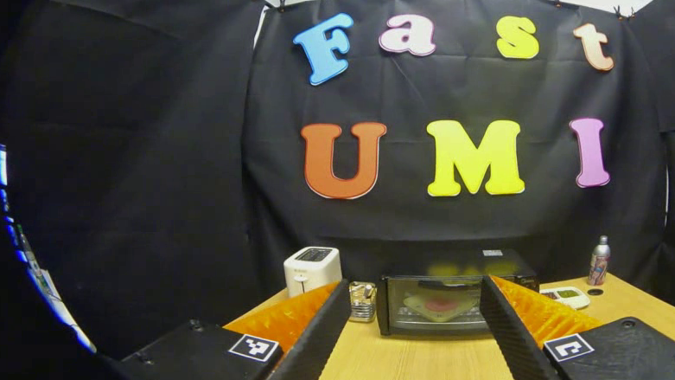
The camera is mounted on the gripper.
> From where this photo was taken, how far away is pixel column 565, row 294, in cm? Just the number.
51.6
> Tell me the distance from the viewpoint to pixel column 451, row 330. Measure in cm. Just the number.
49.7
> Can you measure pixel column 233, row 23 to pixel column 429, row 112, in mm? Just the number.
904
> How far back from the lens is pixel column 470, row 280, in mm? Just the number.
456
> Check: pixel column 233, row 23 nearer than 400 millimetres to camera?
no
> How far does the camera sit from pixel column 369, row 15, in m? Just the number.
0.943
